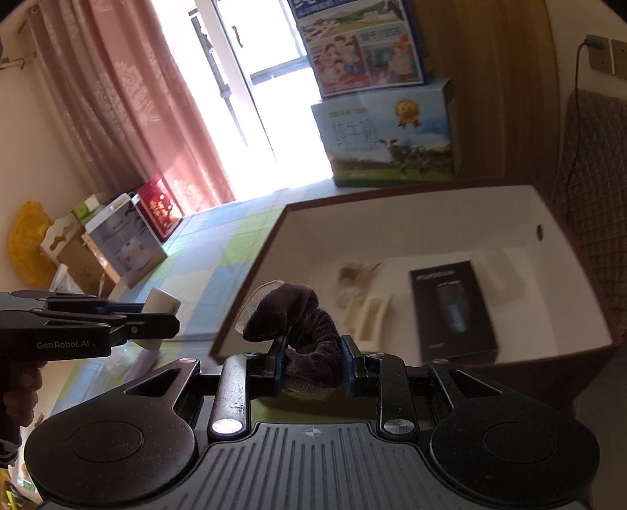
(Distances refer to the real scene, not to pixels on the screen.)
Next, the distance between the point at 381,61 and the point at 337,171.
roughly 269 mm
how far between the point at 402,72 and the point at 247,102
Roughly 1361 mm.
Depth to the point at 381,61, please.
Roughly 427 mm.
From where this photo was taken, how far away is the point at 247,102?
Roughly 1496 mm.
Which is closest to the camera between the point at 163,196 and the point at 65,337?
The nearer one is the point at 65,337.
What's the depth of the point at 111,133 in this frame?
1391 mm or so.
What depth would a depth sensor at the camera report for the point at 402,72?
The depth is 425 mm.
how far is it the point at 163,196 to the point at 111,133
The distance is about 1262 mm.
